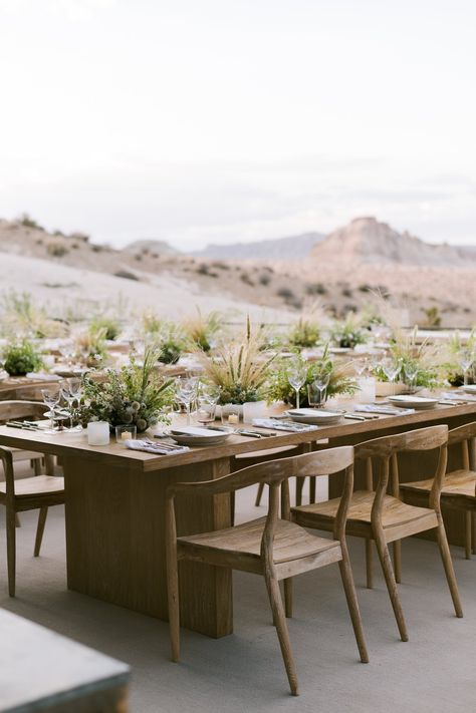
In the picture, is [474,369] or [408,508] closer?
[408,508]

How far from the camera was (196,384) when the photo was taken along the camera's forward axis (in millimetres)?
4562

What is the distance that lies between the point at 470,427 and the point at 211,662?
160cm

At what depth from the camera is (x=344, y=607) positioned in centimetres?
439

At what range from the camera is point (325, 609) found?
4359 mm

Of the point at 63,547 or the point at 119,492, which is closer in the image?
the point at 119,492

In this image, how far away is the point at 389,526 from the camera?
4.03 meters

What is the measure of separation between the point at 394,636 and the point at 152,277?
104 ft

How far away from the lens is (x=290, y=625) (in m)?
4.16

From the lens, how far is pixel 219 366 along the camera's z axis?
193 inches

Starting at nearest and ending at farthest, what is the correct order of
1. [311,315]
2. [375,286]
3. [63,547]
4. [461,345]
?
[63,547]
[461,345]
[311,315]
[375,286]

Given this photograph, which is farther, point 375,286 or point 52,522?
point 375,286

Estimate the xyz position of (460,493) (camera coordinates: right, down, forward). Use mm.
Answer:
(1015, 628, 4617)

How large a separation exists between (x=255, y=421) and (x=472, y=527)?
1460 millimetres

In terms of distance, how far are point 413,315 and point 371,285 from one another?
3.52 meters

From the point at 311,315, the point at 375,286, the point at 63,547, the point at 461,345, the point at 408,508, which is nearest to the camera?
the point at 408,508

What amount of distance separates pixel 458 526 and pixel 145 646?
2.11 m

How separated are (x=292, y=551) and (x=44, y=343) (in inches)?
257

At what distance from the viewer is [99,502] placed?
14.5ft

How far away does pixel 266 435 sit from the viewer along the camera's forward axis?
14.0 ft

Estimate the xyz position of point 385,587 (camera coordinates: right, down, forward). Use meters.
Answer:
(0.67, 1.06, 4.64)

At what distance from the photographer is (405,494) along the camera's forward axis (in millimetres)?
4766

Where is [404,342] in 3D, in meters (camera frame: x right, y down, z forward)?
(1.01, -0.09, 6.16)
